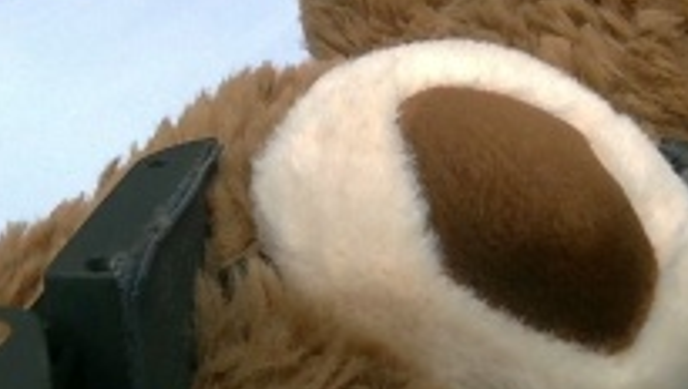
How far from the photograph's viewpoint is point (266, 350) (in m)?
0.083

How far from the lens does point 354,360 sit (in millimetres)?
83

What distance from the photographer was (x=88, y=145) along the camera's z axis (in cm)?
28.2

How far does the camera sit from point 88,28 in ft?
1.115

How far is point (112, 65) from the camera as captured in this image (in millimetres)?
315

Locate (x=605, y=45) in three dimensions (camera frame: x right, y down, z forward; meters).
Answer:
(0.046, -0.026, 0.124)

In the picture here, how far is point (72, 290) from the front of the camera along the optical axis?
69mm

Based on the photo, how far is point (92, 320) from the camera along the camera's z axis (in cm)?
6.9

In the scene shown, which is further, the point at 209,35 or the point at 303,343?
the point at 209,35

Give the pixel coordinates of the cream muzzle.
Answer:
[484, 243]

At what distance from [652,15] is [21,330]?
0.349 ft

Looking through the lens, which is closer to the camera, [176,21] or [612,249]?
[612,249]

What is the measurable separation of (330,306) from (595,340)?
29mm

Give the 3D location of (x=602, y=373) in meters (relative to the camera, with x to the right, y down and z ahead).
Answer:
(0.027, 0.019, 0.077)

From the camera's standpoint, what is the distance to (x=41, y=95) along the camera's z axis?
311 mm

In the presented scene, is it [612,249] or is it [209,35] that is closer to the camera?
[612,249]
